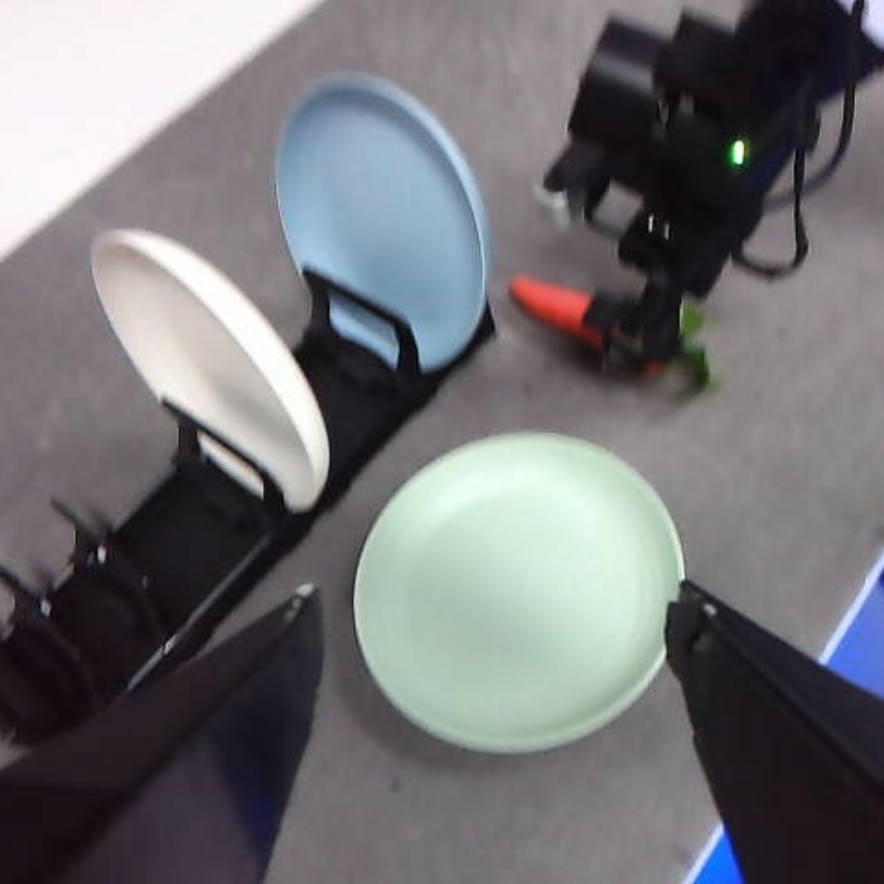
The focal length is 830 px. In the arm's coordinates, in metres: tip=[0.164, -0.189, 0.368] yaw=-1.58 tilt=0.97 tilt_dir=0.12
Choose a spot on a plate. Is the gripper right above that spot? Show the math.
Plate: at (523, 566)
Going straight down, the gripper lands: below the image
Offset right in the image ≈ -0.052 m
Offset up in the image ≈ 0.181 m
Image right, in the arm's axes = (cos(yaw), sin(yaw)) = (cos(-1.58), sin(-1.58)) = (-0.009, -1.000)
Image up, in the arm's axes = (-sin(yaw), cos(yaw)) = (1.000, -0.009)
Move = offset right × image right + offset up × image up = -0.052 × (-0.009, -1.000) + 0.181 × (1.000, -0.009) = (0.181, 0.050) m
New position = tip + move = (0.164, -0.189) + (0.181, 0.050) = (0.345, -0.139) m
Length of the move = √(0.181² + 0.050²) = 0.188 m
Lined up (within 0.02 m)? 0.188 ≥ 0.02, so no
